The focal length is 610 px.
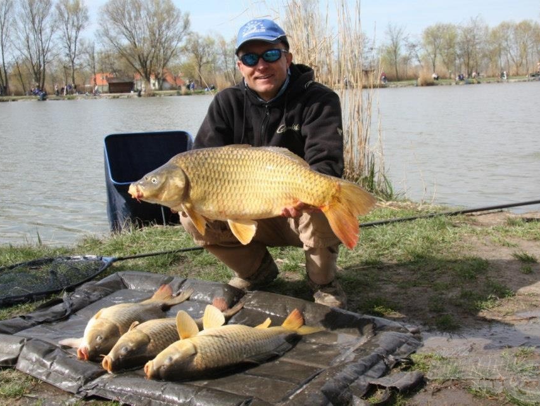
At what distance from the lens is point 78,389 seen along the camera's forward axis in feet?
7.10

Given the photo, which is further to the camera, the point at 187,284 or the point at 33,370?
the point at 187,284

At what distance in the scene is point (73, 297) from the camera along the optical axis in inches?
120

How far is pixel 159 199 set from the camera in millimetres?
2323

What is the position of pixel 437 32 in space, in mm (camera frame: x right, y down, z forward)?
(16637, -16922, 61194)

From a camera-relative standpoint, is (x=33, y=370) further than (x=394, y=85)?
No

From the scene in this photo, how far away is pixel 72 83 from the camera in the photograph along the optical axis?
68580mm

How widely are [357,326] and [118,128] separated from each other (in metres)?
15.3

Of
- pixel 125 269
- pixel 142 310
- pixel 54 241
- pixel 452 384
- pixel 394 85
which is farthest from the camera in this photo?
pixel 394 85

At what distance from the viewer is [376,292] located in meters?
3.25

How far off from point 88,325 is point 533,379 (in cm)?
167

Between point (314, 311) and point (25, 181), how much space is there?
7.96 m

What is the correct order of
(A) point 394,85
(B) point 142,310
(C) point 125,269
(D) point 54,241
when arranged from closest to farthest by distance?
1. (B) point 142,310
2. (C) point 125,269
3. (D) point 54,241
4. (A) point 394,85

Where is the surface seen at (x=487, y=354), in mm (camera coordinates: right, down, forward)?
(841, 583, 2376)

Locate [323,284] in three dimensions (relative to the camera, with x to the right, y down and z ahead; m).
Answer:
(0.26, 0.40, 3.00)

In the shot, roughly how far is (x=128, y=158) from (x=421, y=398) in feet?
13.4

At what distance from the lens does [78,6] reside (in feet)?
210

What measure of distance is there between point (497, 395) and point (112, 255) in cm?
278

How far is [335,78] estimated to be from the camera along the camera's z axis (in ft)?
18.9

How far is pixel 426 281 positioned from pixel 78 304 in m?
1.83

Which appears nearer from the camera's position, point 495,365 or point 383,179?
point 495,365

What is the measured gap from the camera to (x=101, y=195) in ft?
26.5

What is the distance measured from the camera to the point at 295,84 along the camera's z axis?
121 inches
